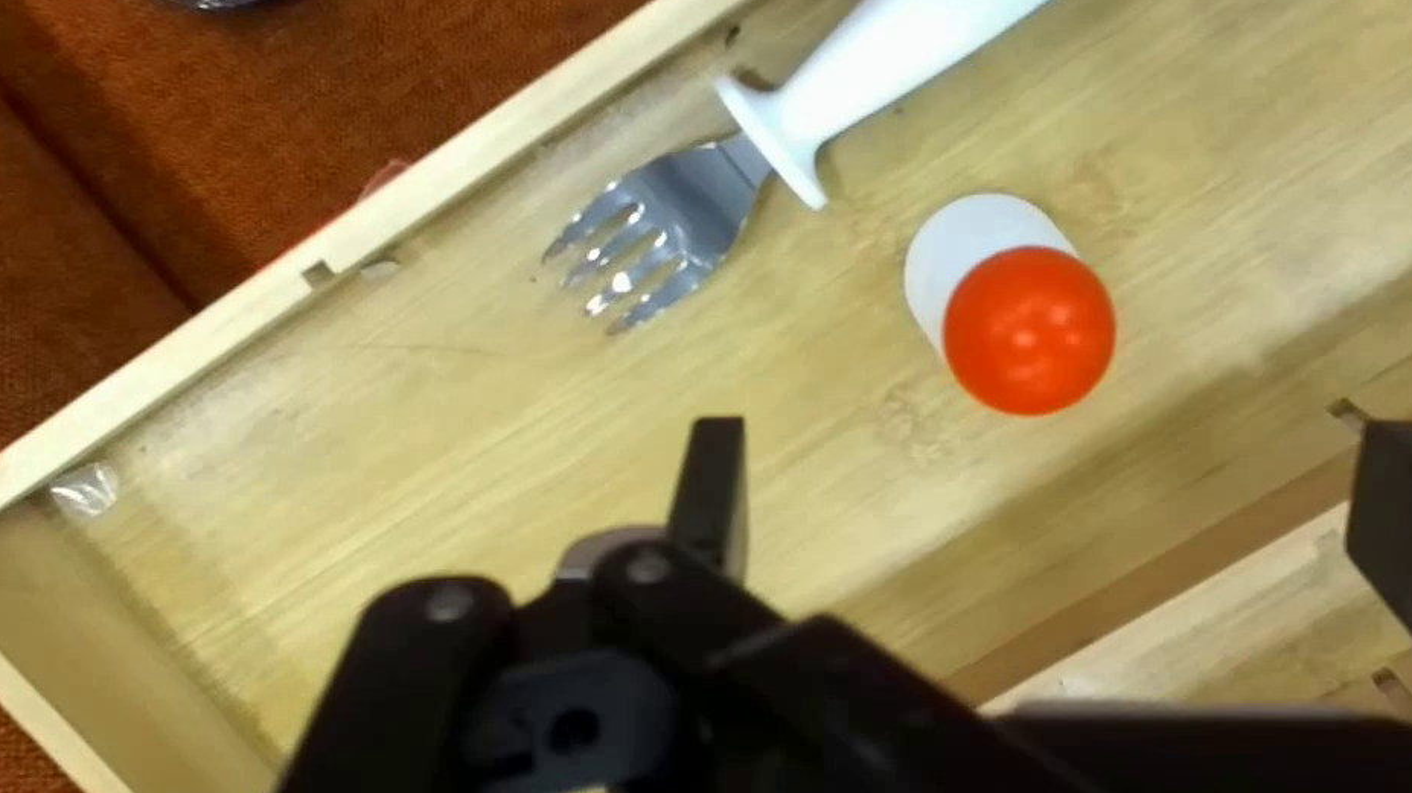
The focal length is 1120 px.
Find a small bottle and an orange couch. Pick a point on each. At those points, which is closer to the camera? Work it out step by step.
Small bottle: pixel (1007, 299), depth ≈ 18.1 cm
Orange couch: pixel (127, 139), depth ≈ 36.4 cm
Compare the depths: 18.1 < 36.4
Closer: small bottle
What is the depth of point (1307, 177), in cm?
23.3
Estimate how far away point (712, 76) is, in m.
0.23
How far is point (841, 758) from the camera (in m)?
0.08
